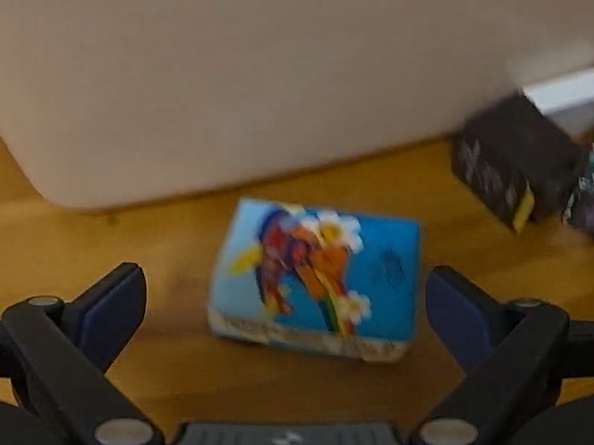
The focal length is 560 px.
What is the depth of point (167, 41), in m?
0.155
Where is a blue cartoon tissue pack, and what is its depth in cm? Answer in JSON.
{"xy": [313, 280], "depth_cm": 17.3}
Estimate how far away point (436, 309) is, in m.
0.130
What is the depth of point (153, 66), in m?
0.161
